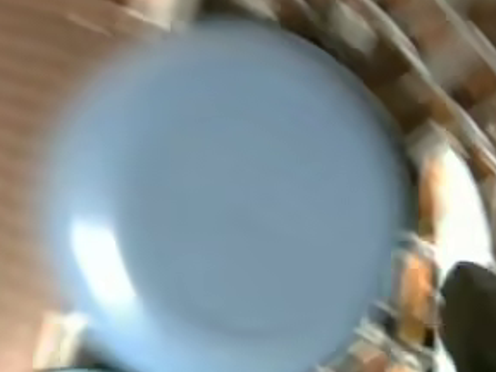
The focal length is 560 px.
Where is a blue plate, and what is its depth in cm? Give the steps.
Pixel: (229, 195)
Edges: (136, 49), (316, 366)
Size in pixels = sqrt((316 - 136)^2 + (366 - 49)^2) = 365 px
Real size ≈ 17.3 cm
Depth = focal length * real size / size in pixels = 560 * 17.3 / 365 = 26.5 cm
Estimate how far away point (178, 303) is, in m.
0.252
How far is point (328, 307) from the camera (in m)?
0.265
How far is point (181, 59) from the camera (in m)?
0.263
